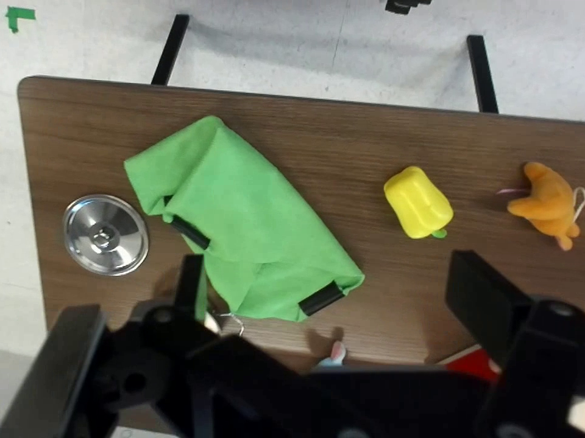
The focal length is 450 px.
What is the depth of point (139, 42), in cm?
103.9
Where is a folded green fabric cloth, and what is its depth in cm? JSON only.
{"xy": [253, 225], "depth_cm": 44.5}
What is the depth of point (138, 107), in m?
0.432
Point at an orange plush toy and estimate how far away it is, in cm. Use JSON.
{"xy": [548, 203], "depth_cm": 38.3}
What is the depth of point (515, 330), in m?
0.123
